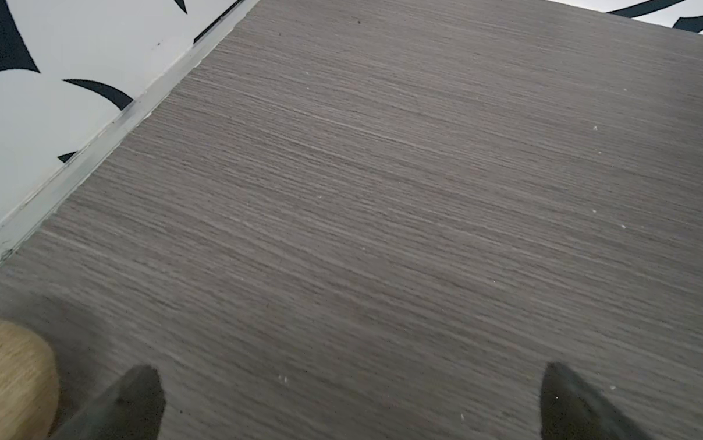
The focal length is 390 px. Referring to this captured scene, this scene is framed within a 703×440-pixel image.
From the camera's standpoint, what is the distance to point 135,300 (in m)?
0.17

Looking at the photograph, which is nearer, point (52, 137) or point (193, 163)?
point (193, 163)

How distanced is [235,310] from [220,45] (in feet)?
0.69

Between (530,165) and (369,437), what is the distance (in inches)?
6.68

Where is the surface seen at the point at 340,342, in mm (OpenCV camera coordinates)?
(-5, 47, 171)

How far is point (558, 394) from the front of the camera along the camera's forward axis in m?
0.09

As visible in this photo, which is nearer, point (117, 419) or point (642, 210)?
point (117, 419)

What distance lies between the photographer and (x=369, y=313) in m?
0.18

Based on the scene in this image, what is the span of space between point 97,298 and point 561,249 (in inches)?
8.71

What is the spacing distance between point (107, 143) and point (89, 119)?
0.063 feet

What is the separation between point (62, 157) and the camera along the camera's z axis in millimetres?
255

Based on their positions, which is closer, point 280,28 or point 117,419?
point 117,419

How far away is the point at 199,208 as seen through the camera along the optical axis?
20.2 cm

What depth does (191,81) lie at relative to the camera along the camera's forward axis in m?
0.26

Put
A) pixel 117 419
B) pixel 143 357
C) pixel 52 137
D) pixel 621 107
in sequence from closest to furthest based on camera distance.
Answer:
1. pixel 117 419
2. pixel 143 357
3. pixel 52 137
4. pixel 621 107

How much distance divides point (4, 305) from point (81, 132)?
0.454 ft

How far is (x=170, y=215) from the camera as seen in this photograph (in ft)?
0.65

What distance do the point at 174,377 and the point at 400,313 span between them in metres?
0.10

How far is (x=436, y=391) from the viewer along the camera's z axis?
164 mm

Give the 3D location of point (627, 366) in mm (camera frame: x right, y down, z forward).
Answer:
(114, 56, 177)

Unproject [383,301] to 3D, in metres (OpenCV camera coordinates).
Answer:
(0.014, 0.033, 0.183)

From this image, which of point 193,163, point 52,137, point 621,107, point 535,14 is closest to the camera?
point 193,163

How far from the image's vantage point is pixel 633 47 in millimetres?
332
